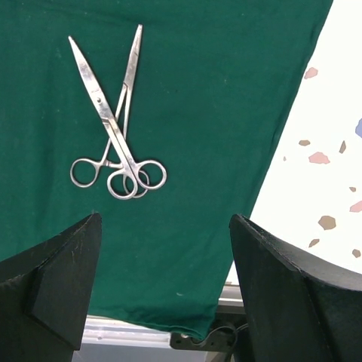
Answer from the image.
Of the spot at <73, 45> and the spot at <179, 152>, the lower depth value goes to the spot at <73, 45>.
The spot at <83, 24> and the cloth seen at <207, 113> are 4in apart.
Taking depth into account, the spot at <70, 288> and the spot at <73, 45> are 7in apart.
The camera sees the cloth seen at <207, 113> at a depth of 10in.
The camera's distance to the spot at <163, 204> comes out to 11in.
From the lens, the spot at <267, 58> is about 9in away.
